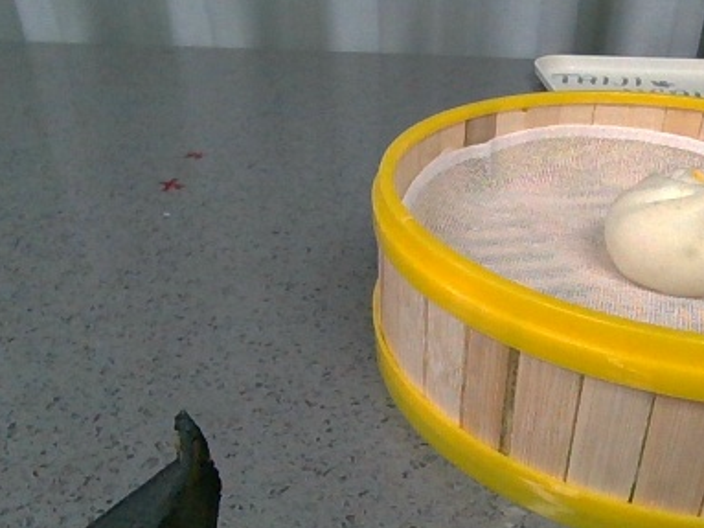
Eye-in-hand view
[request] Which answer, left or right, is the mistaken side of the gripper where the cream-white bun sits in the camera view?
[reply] left
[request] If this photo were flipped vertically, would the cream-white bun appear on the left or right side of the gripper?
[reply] right
